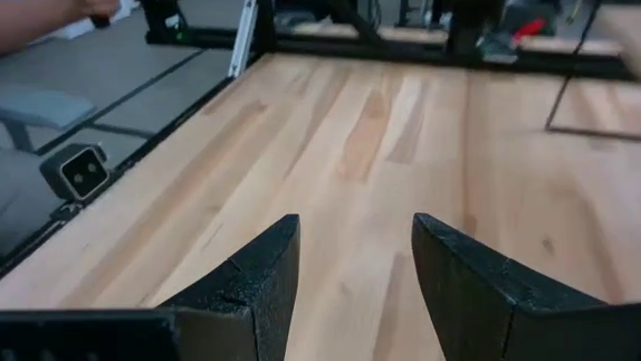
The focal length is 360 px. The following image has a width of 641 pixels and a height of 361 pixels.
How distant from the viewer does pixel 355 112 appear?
1.667 feet

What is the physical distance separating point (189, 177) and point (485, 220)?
12.33 inches

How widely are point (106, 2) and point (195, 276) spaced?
1.992 feet

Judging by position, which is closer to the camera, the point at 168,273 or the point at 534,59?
the point at 168,273

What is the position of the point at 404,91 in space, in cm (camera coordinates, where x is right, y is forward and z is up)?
(12.9, 54.9, 13.6)

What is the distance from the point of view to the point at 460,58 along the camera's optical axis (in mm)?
593

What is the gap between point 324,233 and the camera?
1.109 feet

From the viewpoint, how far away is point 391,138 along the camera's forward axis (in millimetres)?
454

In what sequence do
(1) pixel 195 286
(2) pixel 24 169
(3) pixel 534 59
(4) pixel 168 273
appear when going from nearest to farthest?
(1) pixel 195 286, (4) pixel 168 273, (3) pixel 534 59, (2) pixel 24 169

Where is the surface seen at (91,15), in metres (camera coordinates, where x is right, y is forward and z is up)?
(-0.419, 0.664, 0.302)

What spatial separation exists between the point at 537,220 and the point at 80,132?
2467 mm

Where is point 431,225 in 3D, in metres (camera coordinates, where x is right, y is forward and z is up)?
(0.030, 0.097, -0.012)

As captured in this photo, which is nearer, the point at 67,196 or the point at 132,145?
the point at 67,196

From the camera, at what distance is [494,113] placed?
487 millimetres

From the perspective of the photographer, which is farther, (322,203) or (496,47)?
(496,47)

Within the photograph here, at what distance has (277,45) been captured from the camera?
0.686 m

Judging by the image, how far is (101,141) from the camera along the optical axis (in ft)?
6.813

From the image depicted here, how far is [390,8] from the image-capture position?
9.758ft

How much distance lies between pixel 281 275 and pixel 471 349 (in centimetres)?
4.2

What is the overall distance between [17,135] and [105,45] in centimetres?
308.4

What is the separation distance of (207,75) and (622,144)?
8.855ft

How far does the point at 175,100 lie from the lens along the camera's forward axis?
243.1 cm

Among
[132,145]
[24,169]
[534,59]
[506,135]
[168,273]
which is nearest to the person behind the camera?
[168,273]
